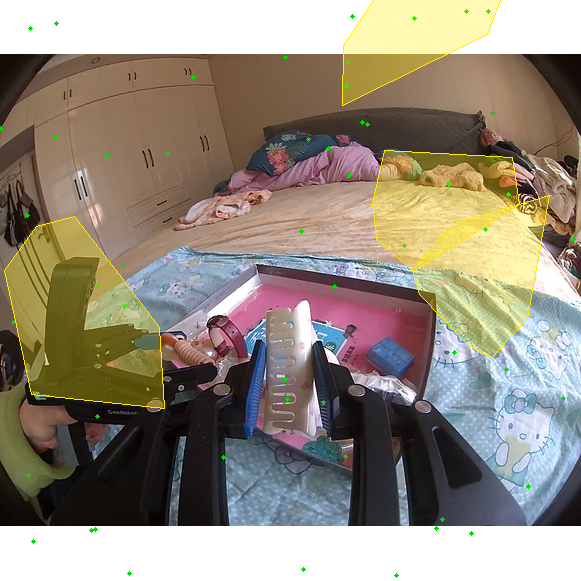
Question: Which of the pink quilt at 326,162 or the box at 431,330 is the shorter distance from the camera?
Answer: The box is in front.

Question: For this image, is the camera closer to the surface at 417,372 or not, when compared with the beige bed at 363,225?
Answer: yes

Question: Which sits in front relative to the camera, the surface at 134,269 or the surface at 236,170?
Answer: The surface at 134,269 is closest.

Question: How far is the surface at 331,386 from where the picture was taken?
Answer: Maybe 0.08 m.

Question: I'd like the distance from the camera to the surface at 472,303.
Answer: I'd estimate 0.25 m.

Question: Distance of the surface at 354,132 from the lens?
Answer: Around 1.51 m.

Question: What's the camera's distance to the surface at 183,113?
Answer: 1.78 m, roughly.

